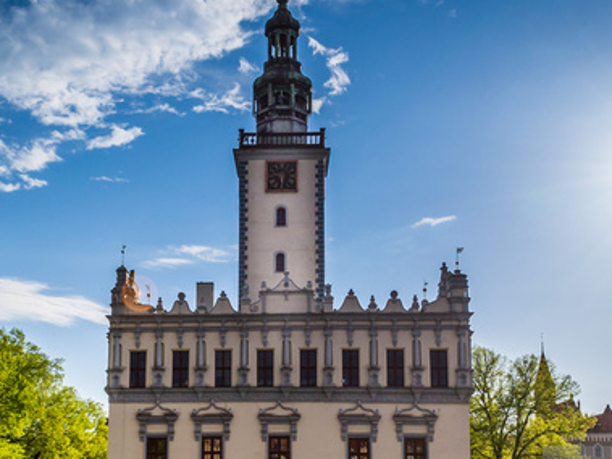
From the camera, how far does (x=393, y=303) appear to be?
5464cm

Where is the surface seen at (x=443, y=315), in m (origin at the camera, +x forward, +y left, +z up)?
(53.81, -8.20, -5.18)

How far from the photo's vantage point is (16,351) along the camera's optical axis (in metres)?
64.2

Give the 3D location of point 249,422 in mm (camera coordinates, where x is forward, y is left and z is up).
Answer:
(52914, 3355, -11447)

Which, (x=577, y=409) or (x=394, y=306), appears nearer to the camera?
(x=394, y=306)

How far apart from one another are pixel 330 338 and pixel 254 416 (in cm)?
645

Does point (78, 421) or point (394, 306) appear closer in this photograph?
point (394, 306)

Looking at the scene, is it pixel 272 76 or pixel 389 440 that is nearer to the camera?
pixel 389 440

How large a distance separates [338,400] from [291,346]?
166 inches

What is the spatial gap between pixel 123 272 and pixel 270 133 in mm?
14396

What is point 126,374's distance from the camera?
5393cm

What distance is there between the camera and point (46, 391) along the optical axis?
66.8m

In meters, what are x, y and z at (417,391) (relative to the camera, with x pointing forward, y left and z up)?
(52.89, -6.57, -9.58)

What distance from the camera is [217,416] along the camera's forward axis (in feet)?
173

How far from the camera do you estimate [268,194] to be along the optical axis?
61.0m

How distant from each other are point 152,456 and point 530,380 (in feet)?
93.6

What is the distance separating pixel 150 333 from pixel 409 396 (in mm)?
16028

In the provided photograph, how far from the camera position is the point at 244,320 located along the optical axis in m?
54.2

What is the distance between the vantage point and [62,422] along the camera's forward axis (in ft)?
219

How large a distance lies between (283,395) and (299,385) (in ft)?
3.73

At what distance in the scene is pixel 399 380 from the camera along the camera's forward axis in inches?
2103
